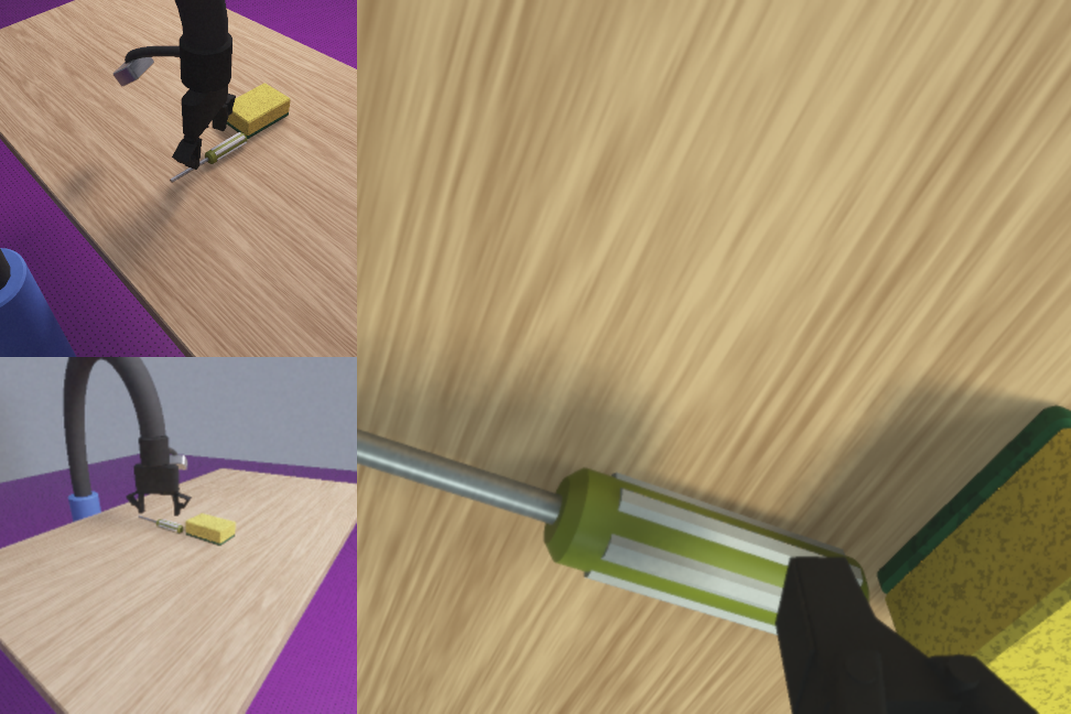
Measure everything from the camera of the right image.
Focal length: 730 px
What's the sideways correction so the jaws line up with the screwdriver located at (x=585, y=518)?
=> right 0.3 cm
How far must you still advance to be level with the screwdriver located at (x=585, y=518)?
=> 1.5 cm
